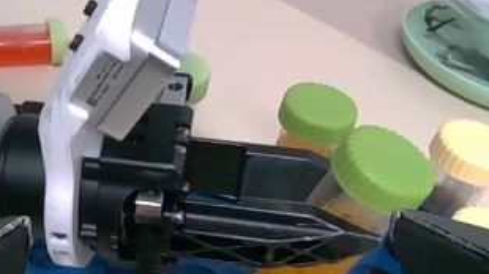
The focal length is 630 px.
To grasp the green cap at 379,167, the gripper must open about 3 cm.
